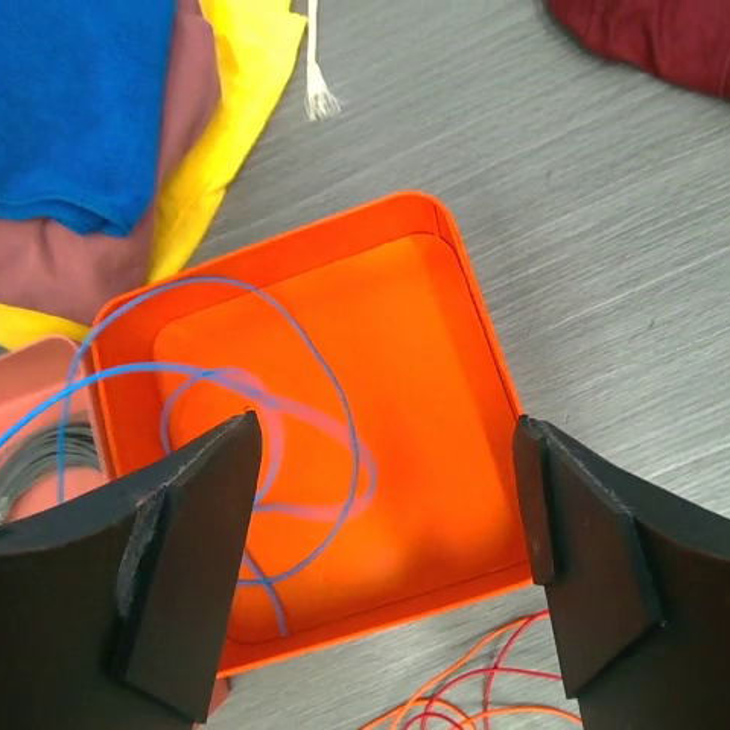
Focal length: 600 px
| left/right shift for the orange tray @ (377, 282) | 1.0 cm left |
